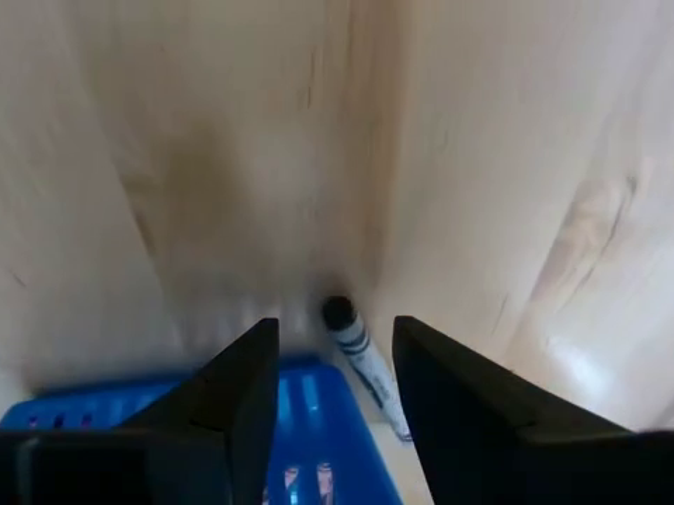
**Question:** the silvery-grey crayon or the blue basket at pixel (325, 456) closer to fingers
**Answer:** silvery-grey crayon

